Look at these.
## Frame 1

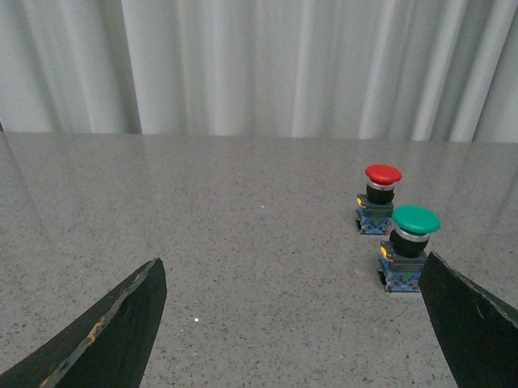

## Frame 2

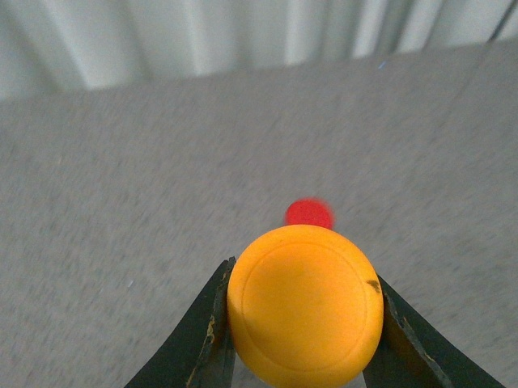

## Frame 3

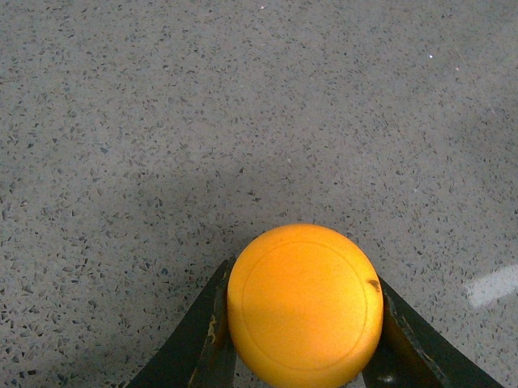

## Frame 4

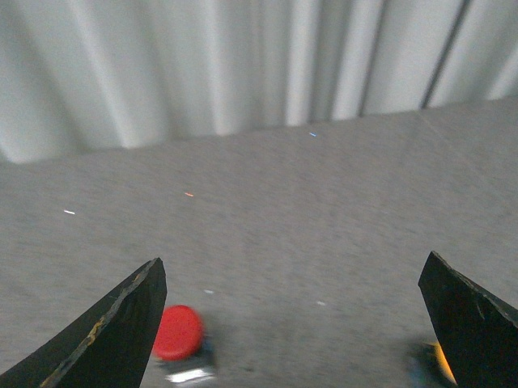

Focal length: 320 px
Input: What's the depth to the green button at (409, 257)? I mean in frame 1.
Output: 27.8 cm.
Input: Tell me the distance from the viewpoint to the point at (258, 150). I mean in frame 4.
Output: 50.1 cm.
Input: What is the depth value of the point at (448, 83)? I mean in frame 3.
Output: 24.3 cm.
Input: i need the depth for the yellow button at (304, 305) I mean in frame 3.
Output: 7.5 cm.
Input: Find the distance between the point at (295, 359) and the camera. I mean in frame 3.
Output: 7.1 cm.
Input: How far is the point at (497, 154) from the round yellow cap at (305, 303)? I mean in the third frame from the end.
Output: 42.0 cm.
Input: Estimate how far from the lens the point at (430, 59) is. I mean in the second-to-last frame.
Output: 24.9 cm.
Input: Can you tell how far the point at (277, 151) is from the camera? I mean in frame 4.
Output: 49.7 cm.
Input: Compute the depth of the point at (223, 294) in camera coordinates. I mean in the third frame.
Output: 7.9 cm.
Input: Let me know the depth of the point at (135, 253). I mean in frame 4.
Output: 36.3 cm.
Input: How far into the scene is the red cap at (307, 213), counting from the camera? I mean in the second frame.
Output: 24.8 cm.
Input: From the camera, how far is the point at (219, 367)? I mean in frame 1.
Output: 23.1 cm.
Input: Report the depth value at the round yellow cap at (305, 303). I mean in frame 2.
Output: 7.7 cm.
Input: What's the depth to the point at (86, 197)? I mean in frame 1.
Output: 45.4 cm.
